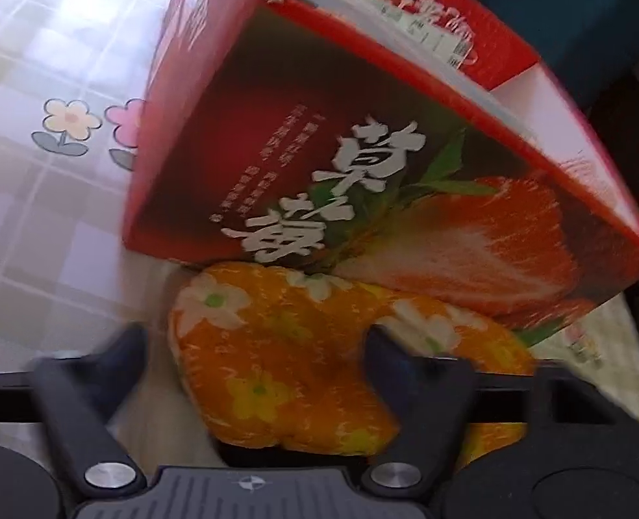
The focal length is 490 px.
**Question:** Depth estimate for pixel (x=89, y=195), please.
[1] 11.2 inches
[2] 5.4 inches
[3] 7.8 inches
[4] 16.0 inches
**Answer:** [3]

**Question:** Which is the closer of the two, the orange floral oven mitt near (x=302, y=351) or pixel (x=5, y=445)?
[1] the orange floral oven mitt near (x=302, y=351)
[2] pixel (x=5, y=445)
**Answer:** [2]

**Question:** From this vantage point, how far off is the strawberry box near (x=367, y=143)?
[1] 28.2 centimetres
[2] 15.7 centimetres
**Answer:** [2]

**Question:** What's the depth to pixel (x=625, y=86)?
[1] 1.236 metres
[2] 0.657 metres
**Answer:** [2]

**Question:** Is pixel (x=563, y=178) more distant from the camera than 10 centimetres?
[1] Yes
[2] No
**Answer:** [1]

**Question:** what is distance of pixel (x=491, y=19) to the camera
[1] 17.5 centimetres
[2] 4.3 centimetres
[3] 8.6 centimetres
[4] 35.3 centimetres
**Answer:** [4]

